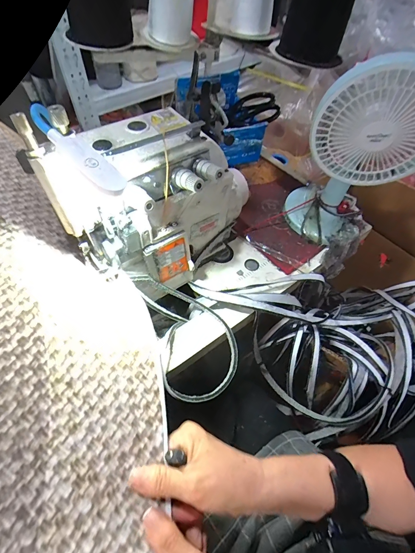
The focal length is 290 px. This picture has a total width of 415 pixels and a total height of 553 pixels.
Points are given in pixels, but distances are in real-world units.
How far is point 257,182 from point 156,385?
0.511 meters

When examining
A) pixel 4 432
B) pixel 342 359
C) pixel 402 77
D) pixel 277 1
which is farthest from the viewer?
pixel 277 1

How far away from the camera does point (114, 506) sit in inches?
9.76

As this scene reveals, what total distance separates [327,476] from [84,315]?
0.293m

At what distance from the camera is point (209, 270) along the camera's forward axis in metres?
0.519

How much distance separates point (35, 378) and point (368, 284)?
1.233 m

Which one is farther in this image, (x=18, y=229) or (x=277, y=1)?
(x=277, y=1)

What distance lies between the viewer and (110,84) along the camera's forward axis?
1167 millimetres

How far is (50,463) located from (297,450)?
384 millimetres

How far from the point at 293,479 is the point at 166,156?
0.362 metres

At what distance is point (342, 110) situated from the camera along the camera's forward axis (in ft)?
1.334

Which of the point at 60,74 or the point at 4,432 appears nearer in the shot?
the point at 4,432

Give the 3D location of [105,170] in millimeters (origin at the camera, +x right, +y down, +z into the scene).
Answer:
(-96, -100, 277)

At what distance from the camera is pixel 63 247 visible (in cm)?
37.1

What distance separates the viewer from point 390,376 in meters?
0.501

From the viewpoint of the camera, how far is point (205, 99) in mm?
405

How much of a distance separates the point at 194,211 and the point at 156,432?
288 mm

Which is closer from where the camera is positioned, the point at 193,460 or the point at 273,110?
the point at 193,460

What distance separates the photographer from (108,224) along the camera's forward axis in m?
0.342

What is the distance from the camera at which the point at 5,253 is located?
31.3cm

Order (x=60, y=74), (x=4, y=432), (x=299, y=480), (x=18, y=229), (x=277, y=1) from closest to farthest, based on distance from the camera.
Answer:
(x=4, y=432), (x=299, y=480), (x=18, y=229), (x=277, y=1), (x=60, y=74)

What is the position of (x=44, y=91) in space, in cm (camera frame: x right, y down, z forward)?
(-75.4, -85.6, 135.4)

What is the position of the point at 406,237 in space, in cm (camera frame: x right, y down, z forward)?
(68.8, -13.4, 101.4)
